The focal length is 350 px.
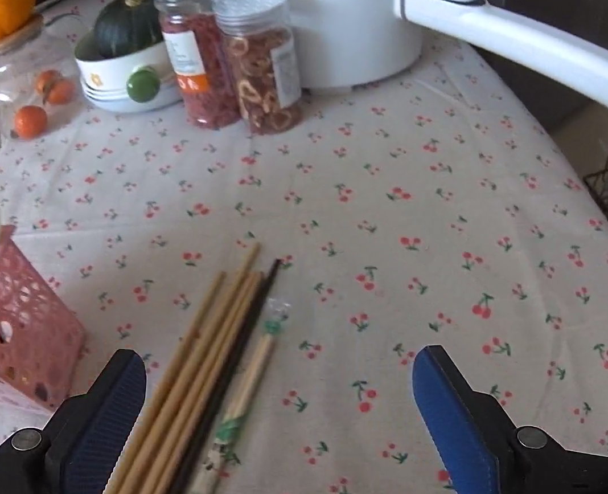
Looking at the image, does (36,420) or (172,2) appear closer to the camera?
(36,420)

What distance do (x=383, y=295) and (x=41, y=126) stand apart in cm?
42.4

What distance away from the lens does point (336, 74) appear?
0.368 m

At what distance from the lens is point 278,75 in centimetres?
32.2

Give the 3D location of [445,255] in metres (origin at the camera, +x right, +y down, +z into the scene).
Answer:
(0.094, 0.006, 0.268)

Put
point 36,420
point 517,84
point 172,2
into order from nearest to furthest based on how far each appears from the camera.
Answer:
1. point 36,420
2. point 172,2
3. point 517,84

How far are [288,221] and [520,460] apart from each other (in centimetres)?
24.6

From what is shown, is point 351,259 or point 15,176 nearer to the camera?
point 351,259

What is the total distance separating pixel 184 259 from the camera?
28.7 centimetres

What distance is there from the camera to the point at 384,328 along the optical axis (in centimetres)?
24.1

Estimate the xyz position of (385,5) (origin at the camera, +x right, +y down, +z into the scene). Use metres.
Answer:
(0.074, -0.210, 0.321)

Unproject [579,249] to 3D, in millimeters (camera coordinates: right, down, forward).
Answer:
(198, 3, 255)

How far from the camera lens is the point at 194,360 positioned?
0.763 feet

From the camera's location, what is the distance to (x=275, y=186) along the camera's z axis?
324 millimetres

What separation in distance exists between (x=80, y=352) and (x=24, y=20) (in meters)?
0.371

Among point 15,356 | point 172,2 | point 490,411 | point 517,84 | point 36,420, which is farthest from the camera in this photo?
point 517,84

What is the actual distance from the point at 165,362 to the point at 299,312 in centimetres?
8.7

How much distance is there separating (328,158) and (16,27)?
0.374 m

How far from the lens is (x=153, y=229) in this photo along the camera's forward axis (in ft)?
1.008

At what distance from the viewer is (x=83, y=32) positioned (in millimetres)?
435

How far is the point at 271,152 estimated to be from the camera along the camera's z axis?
1.150 feet

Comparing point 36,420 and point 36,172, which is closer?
point 36,420

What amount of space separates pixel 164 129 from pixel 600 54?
39.4 cm
